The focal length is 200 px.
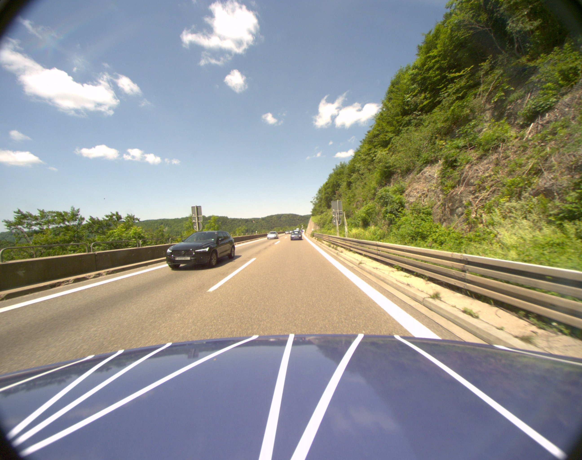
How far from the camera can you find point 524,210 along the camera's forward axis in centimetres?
611

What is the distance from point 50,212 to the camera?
1359 centimetres

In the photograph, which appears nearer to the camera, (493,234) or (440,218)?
(493,234)

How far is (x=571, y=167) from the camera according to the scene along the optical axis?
542 centimetres

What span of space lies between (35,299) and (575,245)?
12.6 m

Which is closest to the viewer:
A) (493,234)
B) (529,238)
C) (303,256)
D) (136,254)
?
(529,238)

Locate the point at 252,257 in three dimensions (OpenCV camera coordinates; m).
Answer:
(-2.50, 1.58, 12.87)

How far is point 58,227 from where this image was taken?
14.9 metres

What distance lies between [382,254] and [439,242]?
8.53ft

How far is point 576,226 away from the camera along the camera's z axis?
438 centimetres

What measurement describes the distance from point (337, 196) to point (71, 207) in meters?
44.5

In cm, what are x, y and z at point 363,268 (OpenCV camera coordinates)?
(269, 136, 772)

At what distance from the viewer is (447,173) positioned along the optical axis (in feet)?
34.5

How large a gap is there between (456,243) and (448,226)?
3858 mm

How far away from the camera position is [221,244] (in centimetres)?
1007

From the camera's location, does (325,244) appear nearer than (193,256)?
No

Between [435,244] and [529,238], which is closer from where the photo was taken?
[529,238]

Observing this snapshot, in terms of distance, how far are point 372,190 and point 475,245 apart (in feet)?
47.7

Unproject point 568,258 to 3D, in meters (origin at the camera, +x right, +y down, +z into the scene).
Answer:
(5.24, 0.49, 3.87)

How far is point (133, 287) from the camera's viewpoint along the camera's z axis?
647 cm

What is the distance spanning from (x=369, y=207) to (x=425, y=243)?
11.1 meters

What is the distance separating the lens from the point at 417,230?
9.60m

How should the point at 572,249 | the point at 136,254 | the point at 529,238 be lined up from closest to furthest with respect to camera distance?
the point at 572,249 → the point at 529,238 → the point at 136,254
